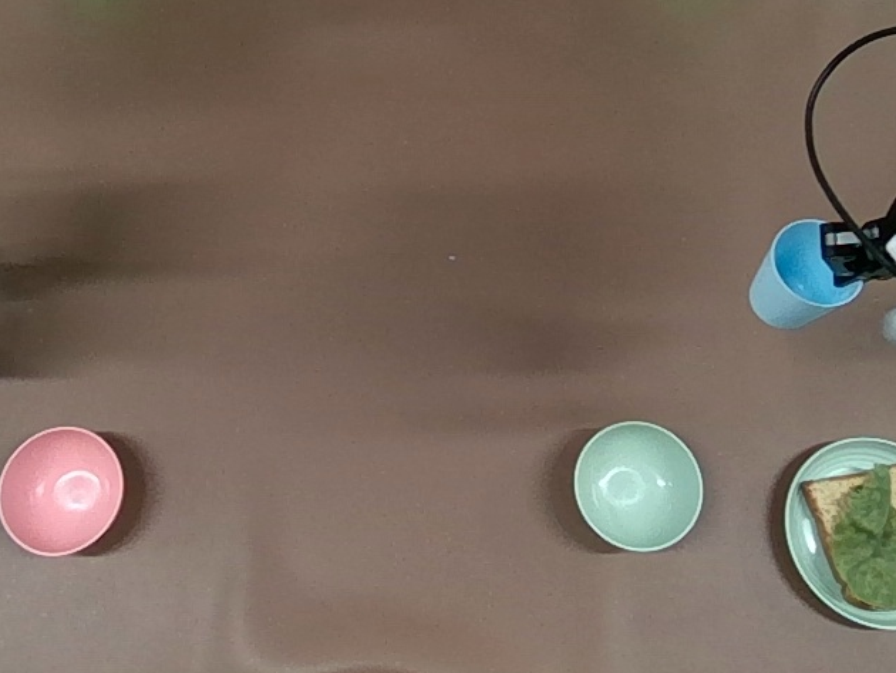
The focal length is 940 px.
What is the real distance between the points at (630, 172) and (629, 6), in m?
0.242
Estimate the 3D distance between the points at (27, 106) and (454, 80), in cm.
55.2
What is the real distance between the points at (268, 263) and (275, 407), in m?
0.175
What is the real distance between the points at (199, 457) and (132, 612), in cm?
17.4
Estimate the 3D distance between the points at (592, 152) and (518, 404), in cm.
33.4
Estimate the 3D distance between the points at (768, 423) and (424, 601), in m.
0.429
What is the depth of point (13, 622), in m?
0.995
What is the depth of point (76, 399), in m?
1.076
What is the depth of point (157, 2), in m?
1.264
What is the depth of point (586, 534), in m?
0.999
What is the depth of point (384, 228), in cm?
113.9
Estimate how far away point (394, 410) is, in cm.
106.2
